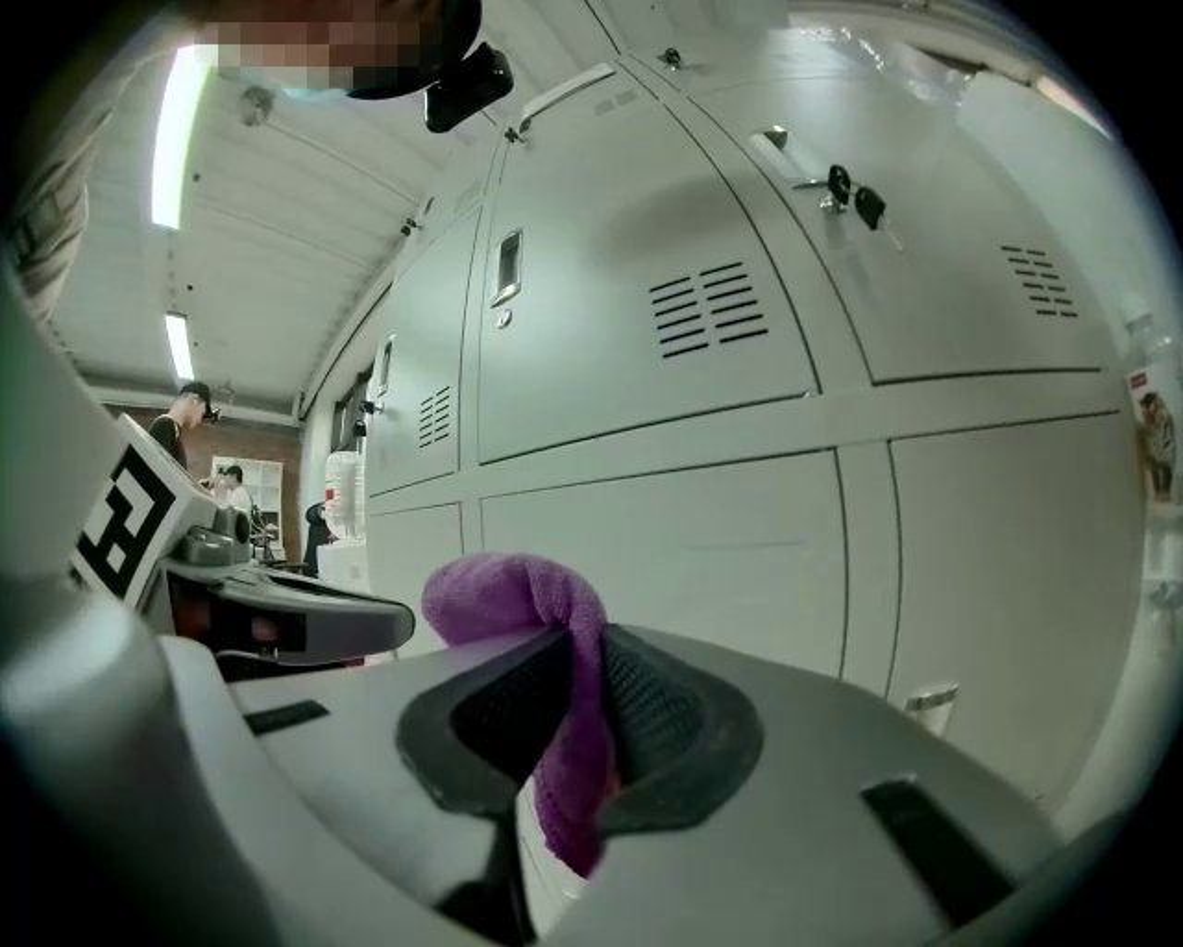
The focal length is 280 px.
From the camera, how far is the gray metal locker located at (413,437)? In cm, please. The gray metal locker located at (413,437) sits about 30.6 centimeters away.
